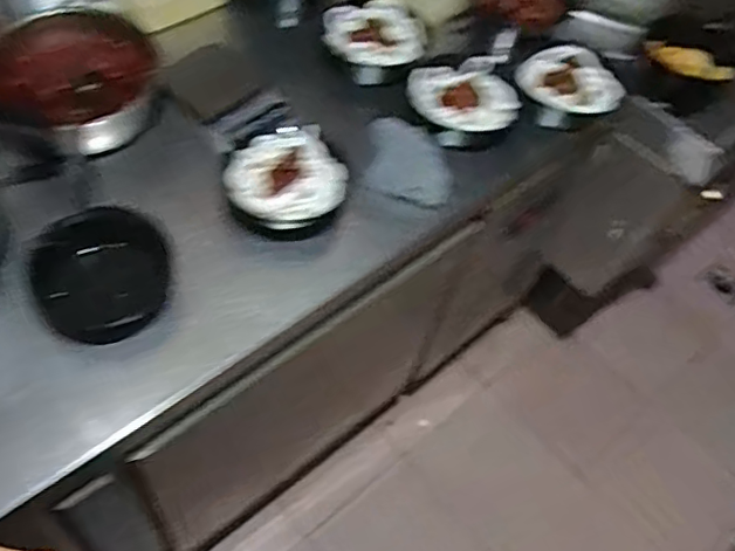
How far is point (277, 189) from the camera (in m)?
0.841
